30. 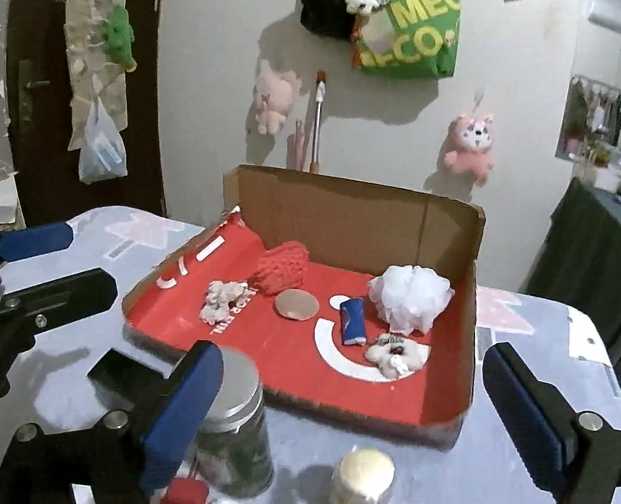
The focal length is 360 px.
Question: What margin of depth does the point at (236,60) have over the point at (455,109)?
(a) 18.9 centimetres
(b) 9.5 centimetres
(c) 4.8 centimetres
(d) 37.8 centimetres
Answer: a

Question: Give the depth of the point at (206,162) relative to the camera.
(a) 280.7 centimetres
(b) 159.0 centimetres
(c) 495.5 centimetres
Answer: b

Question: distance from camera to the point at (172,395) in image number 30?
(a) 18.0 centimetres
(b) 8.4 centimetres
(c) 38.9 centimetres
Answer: b

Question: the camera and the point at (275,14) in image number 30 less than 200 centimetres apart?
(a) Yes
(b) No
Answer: a

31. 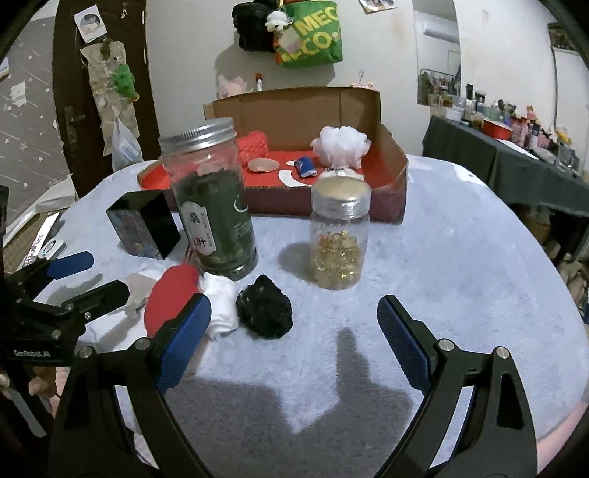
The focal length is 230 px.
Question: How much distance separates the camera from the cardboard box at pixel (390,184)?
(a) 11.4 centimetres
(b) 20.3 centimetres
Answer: b

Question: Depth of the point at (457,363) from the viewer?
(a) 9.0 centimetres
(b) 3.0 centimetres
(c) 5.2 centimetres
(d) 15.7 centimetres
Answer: c

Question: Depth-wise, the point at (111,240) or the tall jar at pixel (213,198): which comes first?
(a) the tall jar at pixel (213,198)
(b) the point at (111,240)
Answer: a

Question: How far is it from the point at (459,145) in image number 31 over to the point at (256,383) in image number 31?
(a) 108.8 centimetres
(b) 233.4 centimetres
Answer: a

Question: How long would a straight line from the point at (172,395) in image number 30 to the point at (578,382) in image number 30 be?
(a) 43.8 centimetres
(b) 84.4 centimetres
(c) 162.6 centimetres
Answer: a

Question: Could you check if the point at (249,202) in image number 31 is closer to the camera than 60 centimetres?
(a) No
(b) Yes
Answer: b

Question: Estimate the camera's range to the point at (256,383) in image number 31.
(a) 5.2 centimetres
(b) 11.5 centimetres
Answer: b

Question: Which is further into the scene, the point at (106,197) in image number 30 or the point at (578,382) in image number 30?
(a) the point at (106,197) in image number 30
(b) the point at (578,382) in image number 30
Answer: a

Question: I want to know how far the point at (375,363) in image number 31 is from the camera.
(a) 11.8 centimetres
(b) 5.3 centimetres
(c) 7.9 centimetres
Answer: a

